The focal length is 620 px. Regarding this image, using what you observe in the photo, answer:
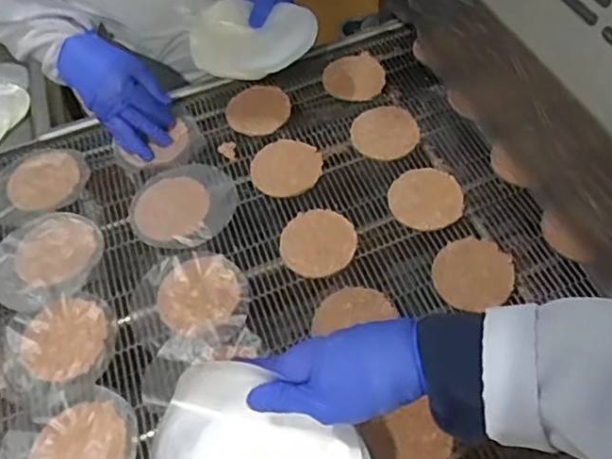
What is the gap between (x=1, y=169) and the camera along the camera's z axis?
0.834 m

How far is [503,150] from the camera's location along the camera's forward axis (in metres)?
0.695

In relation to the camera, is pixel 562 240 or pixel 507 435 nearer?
pixel 507 435

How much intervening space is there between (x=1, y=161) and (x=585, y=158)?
2.348 ft

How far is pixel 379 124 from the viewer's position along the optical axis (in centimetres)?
78.3

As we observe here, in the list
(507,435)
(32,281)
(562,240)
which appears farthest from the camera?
(32,281)

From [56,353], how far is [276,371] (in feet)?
1.056

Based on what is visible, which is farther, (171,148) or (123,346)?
(171,148)

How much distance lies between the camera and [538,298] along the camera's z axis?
627 millimetres

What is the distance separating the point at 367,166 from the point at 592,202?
0.947ft

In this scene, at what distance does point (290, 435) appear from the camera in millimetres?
468

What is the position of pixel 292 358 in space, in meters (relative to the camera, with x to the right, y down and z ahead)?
(-0.008, 0.092, 0.455)

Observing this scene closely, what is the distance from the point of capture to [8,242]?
2.472 feet

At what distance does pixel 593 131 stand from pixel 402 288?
254 millimetres

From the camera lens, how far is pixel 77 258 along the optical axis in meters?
0.734

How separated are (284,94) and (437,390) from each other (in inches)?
20.96

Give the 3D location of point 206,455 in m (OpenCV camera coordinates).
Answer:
(-0.069, 0.161, 0.467)

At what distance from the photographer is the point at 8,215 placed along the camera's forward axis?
0.785 meters

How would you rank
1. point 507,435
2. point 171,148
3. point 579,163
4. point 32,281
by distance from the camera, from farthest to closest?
point 171,148, point 32,281, point 579,163, point 507,435

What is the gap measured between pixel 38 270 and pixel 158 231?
133mm

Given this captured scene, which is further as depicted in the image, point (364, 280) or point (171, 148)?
point (171, 148)

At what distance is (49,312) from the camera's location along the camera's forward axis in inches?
27.60

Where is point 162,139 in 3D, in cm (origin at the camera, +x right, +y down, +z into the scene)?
(-18.0, -11.5, 81.1)
